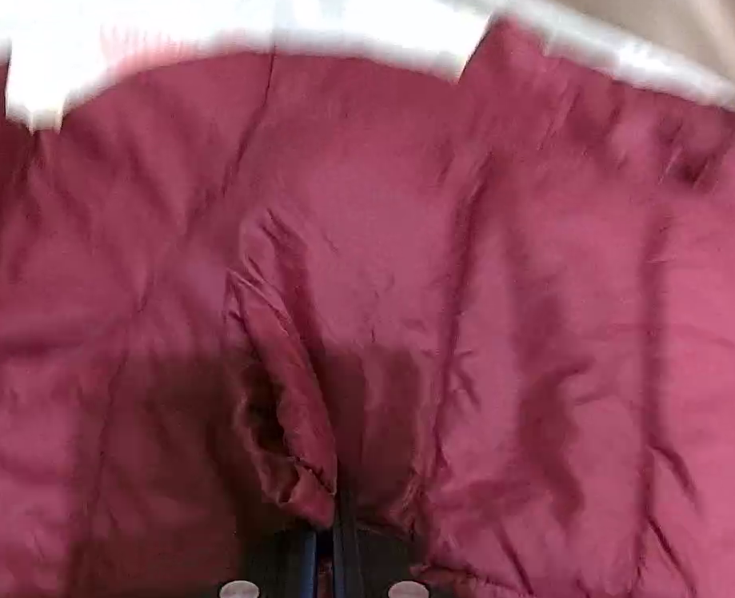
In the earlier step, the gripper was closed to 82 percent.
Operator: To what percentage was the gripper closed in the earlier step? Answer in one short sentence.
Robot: The gripper was closed to 82 percent.
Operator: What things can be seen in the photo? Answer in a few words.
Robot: Maroon padded fabric, white material, black gripper
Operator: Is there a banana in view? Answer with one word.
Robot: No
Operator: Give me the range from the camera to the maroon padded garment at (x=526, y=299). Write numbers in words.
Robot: Fifteen centimetres
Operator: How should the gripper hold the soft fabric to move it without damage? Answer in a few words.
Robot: Pinch a fold and lift gently
